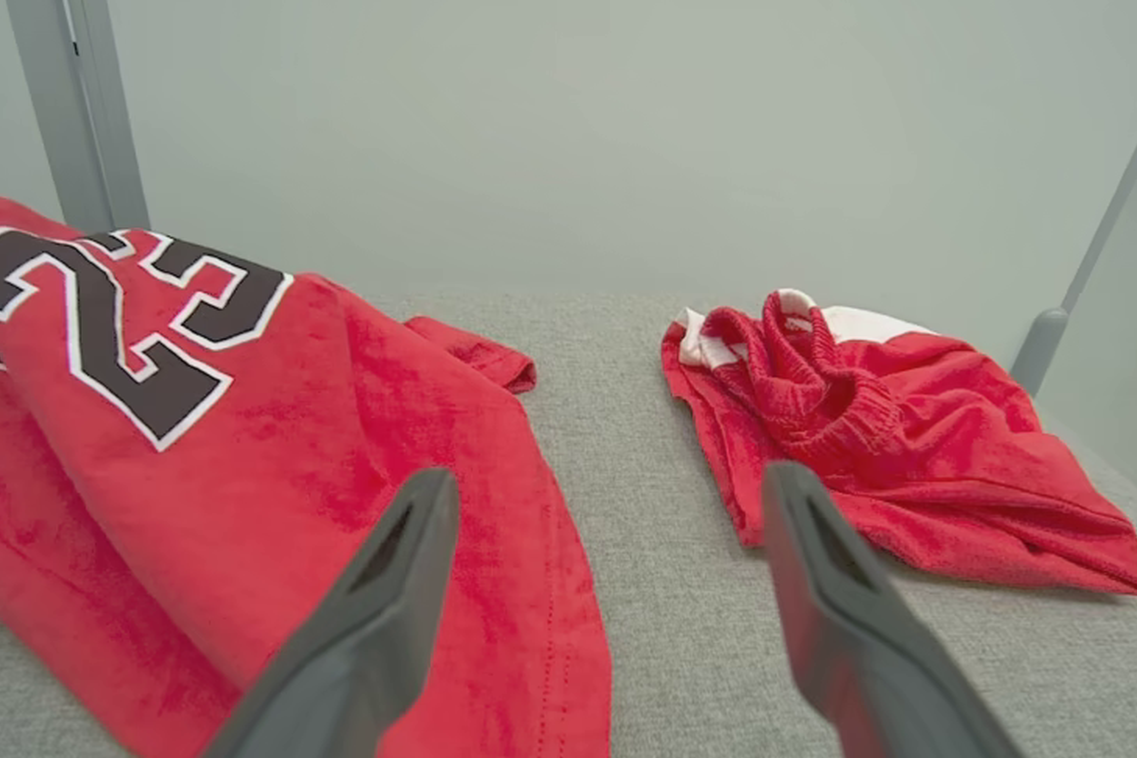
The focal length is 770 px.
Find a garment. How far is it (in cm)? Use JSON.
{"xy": [119, 417], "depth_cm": 21.3}
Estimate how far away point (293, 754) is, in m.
0.068
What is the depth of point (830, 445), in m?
0.281
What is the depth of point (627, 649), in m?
0.233
